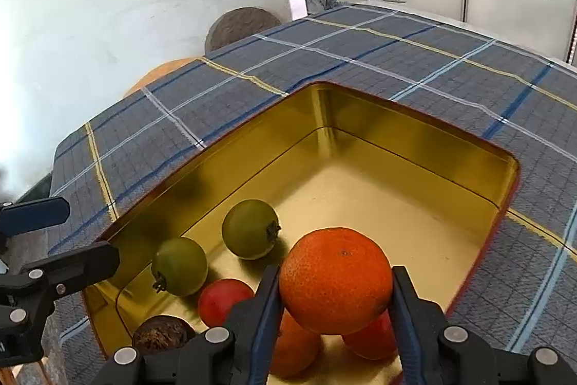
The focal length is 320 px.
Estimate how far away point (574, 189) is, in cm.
20.6
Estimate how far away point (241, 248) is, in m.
0.178
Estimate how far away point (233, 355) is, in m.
0.069
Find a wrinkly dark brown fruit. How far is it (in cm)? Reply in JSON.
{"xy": [158, 333], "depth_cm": 13.6}
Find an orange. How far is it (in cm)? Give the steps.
Pixel: (335, 275)
Endpoints: (279, 281), (391, 281)
Span in pixels = 391 - 279 = 112 px
True span ≈ 3.7 cm
Depth = focal length · true span / span in pixels = 320 · 3.7 / 112 = 10.6 cm
